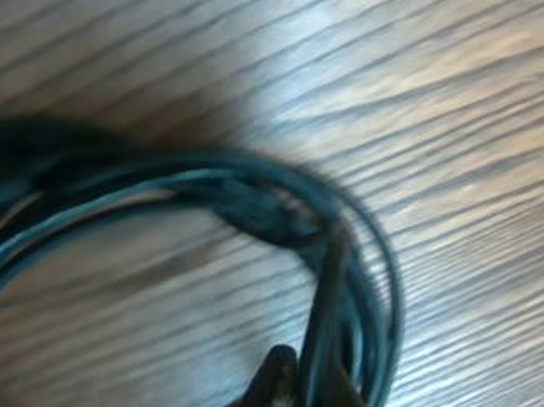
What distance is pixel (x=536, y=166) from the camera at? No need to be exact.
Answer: 17 cm
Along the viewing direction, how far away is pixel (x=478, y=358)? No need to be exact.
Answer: 19 cm
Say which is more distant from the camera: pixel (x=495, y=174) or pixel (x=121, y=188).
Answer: Pixel (x=495, y=174)
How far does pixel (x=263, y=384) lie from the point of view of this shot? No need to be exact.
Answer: 8 cm
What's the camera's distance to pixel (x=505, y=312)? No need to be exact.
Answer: 18 cm
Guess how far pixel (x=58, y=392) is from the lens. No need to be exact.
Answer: 17 cm
